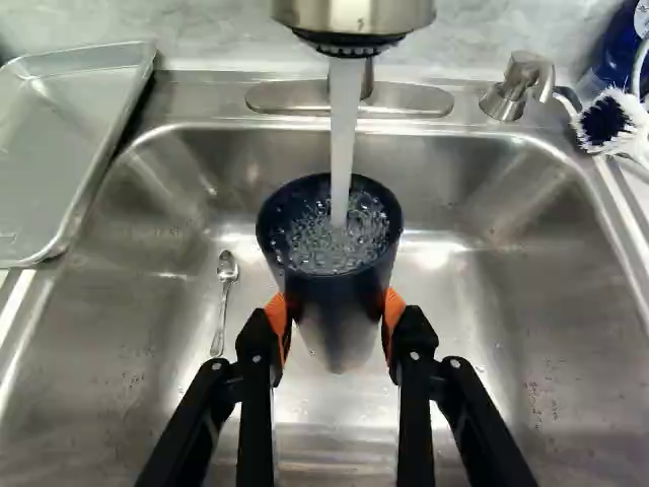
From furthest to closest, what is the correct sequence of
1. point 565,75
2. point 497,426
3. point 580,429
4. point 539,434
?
1. point 565,75
2. point 539,434
3. point 580,429
4. point 497,426

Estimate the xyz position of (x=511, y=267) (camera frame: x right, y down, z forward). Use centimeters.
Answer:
(27.1, 2.0, 36.8)

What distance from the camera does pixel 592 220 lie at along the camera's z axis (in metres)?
0.25

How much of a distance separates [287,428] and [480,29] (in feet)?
1.94

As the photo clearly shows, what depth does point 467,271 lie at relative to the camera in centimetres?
42.5

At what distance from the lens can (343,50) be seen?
0.07 m

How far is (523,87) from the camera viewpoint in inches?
10.71

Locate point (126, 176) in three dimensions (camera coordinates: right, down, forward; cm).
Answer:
(-23.1, -8.7, 26.6)

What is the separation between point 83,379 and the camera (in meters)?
0.24

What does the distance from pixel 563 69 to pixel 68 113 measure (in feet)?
2.21

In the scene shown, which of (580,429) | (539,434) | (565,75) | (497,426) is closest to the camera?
(497,426)

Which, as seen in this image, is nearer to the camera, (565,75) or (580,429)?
(580,429)

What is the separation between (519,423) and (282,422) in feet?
1.07

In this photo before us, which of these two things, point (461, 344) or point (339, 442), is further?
point (461, 344)

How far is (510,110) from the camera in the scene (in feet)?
0.95

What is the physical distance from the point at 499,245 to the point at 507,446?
382 millimetres

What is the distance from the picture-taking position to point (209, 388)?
0.358 ft

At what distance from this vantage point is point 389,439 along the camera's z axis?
333 mm

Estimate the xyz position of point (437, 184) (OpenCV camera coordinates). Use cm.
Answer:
(15.4, -10.4, 36.0)

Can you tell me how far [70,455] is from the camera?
211 millimetres

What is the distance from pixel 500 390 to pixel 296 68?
1.791 feet

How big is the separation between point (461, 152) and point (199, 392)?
361mm
